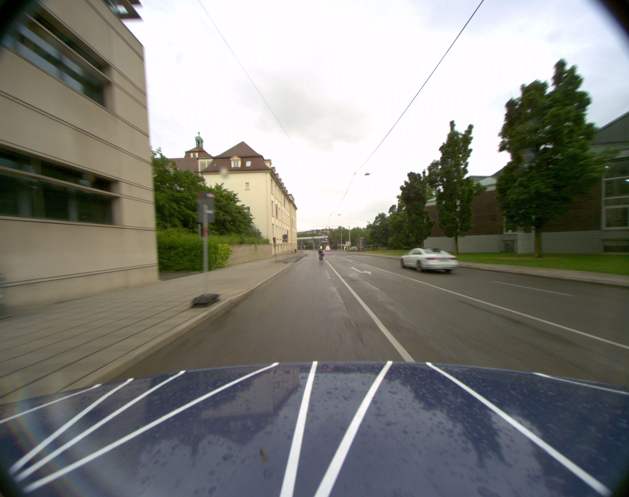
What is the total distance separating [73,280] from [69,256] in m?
0.76

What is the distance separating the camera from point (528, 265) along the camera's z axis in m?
14.5

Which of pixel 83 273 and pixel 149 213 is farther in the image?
pixel 149 213

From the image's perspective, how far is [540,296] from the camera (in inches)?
293

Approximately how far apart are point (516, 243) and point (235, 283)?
35.5 meters

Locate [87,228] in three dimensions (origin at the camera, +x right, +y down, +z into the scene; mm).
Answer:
(-7447, -735, 7213)

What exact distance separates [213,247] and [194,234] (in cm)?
476

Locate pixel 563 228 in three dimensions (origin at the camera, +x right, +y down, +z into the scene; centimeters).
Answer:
(2400, -221, 2140)

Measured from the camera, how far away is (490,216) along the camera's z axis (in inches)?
1214

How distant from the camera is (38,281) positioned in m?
5.92

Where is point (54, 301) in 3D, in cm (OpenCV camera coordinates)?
(-739, 144, 624)

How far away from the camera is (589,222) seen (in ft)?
66.4

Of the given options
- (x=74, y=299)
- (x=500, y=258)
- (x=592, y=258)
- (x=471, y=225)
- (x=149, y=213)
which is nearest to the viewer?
(x=74, y=299)

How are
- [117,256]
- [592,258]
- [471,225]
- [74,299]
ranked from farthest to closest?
[471,225]
[592,258]
[117,256]
[74,299]

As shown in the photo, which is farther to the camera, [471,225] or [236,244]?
[471,225]

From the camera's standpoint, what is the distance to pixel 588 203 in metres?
20.2

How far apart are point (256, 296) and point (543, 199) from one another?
69.2 feet

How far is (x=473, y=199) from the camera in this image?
2637 cm

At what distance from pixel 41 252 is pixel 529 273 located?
20353 mm

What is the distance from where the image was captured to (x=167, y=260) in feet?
53.4

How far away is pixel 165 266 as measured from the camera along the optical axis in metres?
16.1

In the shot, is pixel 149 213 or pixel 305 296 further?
pixel 149 213

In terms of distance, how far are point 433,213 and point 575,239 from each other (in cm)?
2252
